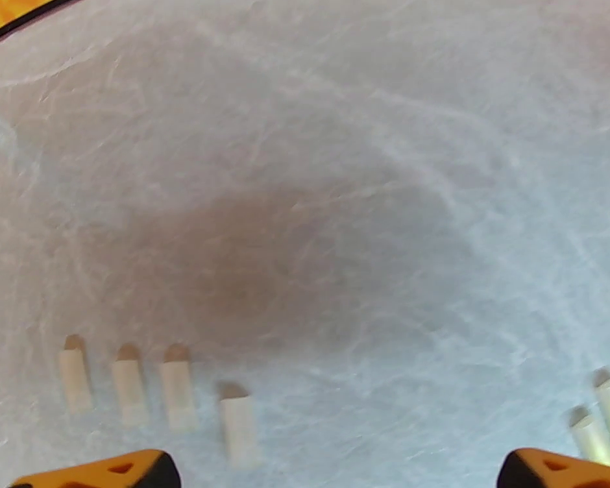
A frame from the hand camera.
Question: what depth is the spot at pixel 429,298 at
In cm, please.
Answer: 22

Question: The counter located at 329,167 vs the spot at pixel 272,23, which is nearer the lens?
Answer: counter located at 329,167

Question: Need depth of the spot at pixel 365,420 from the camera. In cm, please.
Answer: 20

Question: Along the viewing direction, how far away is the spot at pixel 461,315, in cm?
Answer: 22

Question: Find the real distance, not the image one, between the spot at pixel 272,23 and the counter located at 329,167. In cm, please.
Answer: 13

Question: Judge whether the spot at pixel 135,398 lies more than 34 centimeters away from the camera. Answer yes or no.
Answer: No.

